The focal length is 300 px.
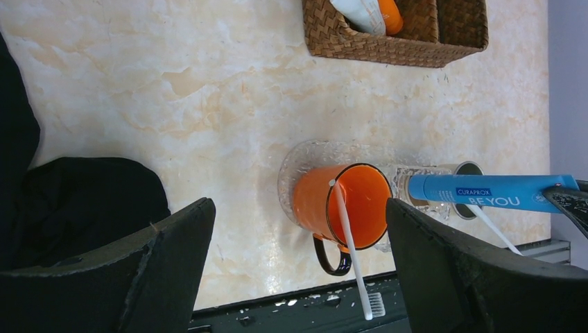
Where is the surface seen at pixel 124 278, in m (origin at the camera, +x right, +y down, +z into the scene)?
(-0.043, 0.027, 0.073)

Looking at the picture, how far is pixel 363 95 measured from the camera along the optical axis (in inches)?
16.81

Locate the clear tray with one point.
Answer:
[303,151]

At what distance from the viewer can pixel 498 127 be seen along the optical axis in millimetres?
581

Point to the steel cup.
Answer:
(470, 168)

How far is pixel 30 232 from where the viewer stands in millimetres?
225

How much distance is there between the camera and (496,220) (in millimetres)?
572

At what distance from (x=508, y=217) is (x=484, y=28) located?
37.5cm

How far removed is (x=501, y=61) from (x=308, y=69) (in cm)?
44.8

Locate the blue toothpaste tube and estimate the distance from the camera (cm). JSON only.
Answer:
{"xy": [486, 193], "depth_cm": 27.1}

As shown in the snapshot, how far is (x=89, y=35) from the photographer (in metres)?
0.28

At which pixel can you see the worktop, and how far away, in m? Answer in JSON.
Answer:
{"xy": [174, 76], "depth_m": 0.311}

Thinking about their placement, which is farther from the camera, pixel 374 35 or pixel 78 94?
pixel 374 35

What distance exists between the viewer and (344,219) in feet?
1.03

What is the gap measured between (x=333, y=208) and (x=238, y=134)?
13.6cm

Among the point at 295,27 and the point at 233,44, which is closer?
the point at 233,44

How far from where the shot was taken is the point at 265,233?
0.35 m

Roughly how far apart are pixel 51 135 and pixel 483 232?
654 millimetres

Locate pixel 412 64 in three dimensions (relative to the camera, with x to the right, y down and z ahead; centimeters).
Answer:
(17.5, -15.7, 45.9)

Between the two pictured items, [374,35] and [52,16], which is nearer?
[52,16]

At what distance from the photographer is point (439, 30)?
19.60 inches
